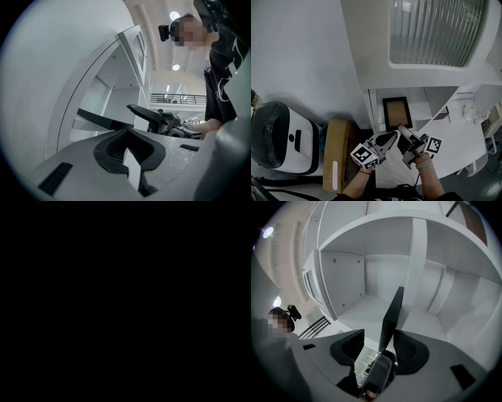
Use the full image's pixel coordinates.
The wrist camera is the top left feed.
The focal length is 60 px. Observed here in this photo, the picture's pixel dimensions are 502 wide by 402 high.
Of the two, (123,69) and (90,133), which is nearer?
(123,69)

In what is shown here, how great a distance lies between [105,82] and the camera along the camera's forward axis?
39.2cm

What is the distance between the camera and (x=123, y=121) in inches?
12.53

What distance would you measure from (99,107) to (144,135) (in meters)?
0.368

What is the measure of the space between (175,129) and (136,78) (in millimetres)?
272

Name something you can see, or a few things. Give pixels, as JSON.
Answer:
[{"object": "dark slab", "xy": [102, 119]}]

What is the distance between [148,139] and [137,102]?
0.268 metres

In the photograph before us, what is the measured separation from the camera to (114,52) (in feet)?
0.613

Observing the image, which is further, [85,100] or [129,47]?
[85,100]

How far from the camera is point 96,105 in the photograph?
36.2 centimetres

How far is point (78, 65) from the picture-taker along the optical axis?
6.8 cm

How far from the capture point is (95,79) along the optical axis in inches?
13.39

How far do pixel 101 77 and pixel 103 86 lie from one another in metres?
0.075

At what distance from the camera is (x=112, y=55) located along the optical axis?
0.663 feet

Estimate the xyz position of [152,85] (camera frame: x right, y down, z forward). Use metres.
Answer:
(2.559, -1.395, 5.313)

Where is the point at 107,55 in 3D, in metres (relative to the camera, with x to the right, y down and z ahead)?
(-0.042, -0.102, 0.114)

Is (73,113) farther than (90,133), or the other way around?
(90,133)

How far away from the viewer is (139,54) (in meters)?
0.353
